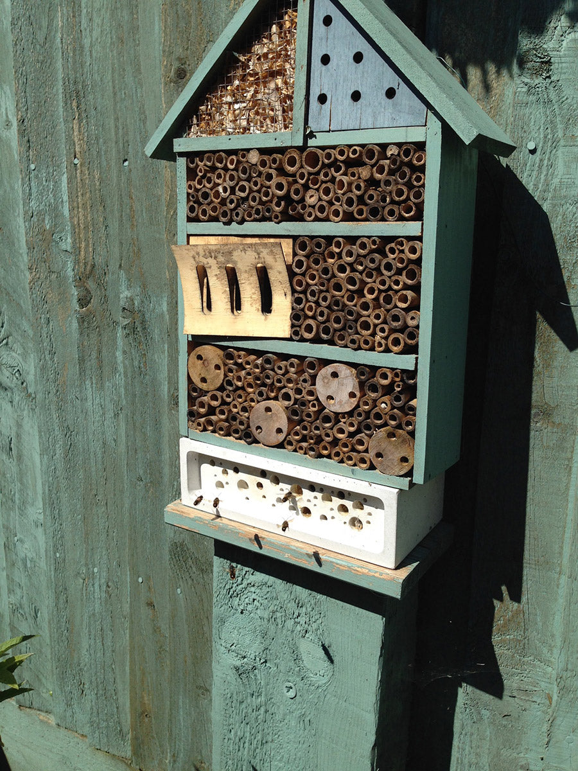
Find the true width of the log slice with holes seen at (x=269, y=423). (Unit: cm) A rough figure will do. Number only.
4
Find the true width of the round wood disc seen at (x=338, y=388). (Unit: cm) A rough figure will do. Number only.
4
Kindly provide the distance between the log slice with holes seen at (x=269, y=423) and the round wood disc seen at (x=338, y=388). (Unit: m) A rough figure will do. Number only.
0.09
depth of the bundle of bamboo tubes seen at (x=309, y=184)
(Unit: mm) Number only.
1007
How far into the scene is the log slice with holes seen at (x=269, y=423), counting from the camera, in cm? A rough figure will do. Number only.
107
